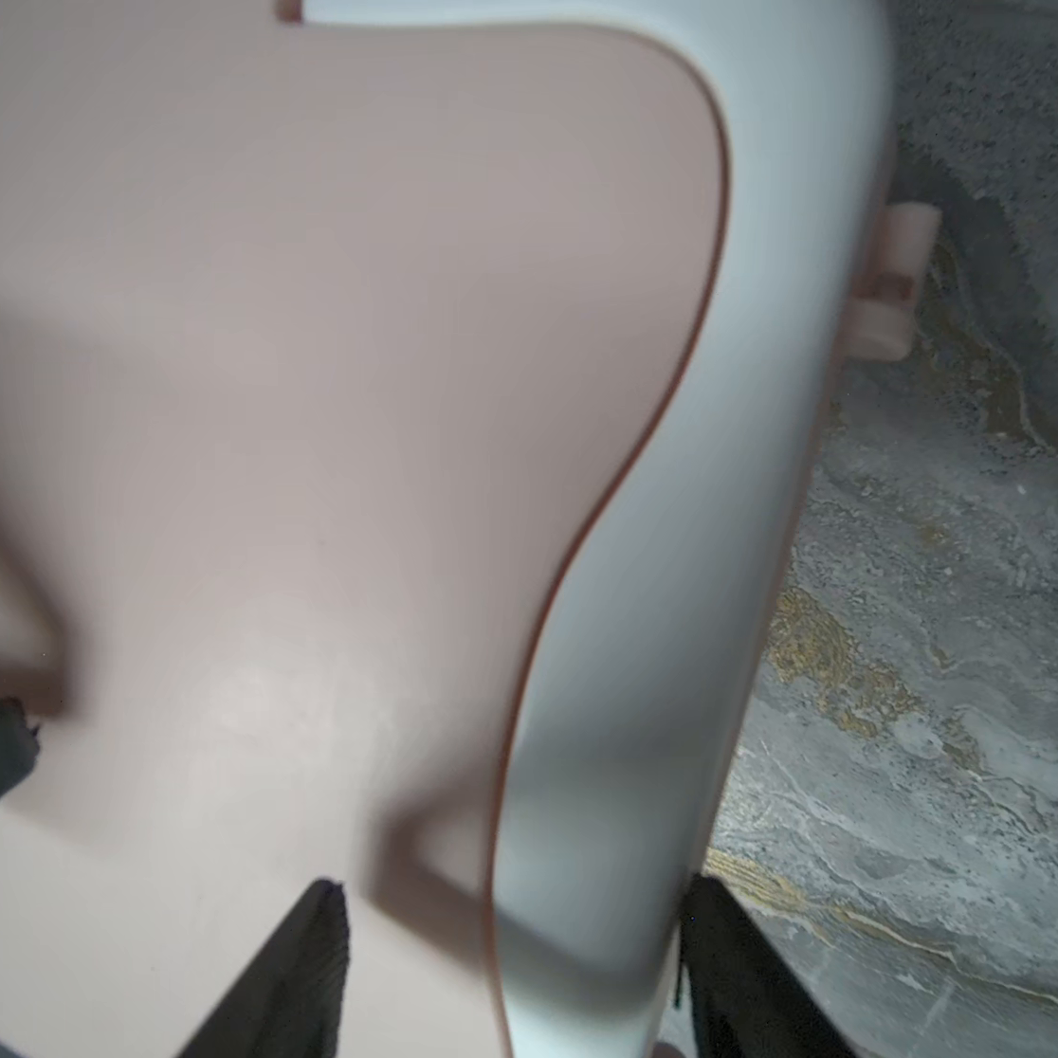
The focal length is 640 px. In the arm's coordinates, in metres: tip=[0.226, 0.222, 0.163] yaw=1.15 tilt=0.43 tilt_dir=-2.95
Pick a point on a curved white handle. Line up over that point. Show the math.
Curved white handle: at (811, 152)
Going straight down, the gripper lands at: (526, 920)
Gap right in the picture: about 0.033 m
Gap up in the picture: about 0.091 m
Picture right, in the arm's axes = (cos(yaw), sin(yaw)) = (cos(1.15), sin(1.15)) = (0.408, 0.913)
Picture up, in the arm's axes = (-sin(yaw), cos(yaw)) = (-0.913, 0.408)
Move = gap right * picture right + gap up * picture up = 0.033 * (0.408, 0.913) + 0.091 * (-0.913, 0.408) = (-0.070, 0.067) m
Target = tip + move = (0.226, 0.222) + (-0.070, 0.067) = (0.156, 0.289) m
Distance to move = sqrt((-0.070)^2 + 0.067^2) = 0.097 m
Lined up before moving (within 0.02 m)? 0.097 >= 0.02, so no
